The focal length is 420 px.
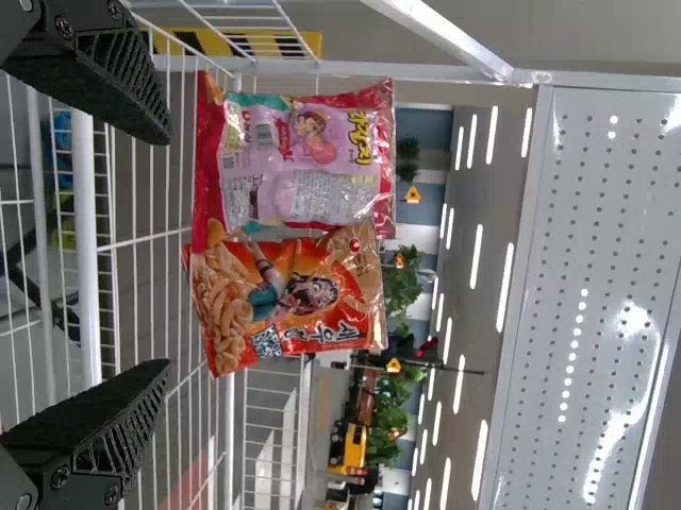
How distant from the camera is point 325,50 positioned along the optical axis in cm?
144.7

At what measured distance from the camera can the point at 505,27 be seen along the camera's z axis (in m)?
1.336

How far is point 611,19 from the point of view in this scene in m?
1.290

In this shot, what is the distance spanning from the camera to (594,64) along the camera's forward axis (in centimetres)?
132.0

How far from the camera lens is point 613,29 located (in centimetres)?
129.4

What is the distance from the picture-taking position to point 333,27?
1.424 m

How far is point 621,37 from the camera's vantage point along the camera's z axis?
4.251ft

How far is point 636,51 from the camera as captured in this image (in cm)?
129.7
